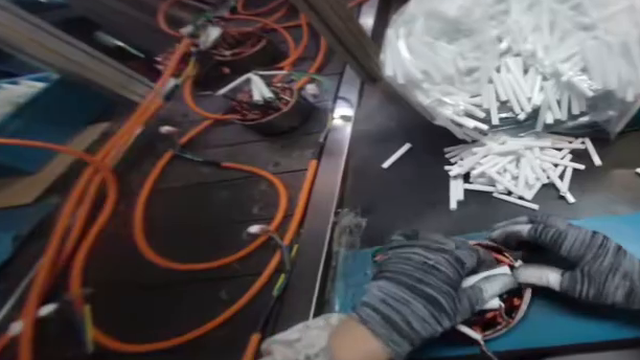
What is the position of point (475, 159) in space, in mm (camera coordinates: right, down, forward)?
(175, -33, 384)

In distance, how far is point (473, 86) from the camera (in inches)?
13.95

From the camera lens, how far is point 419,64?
0.34 m

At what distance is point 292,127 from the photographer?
69.8cm

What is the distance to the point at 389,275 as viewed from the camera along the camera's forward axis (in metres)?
0.26

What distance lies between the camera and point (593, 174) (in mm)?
322

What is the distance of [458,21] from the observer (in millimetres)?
331

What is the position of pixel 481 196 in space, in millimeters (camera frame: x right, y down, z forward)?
(191, 31, 399)

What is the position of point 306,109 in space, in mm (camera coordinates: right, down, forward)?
(-24, -173, 705)

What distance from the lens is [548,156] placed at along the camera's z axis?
35.1cm

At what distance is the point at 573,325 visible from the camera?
0.26 metres

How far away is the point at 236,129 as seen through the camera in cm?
79.0
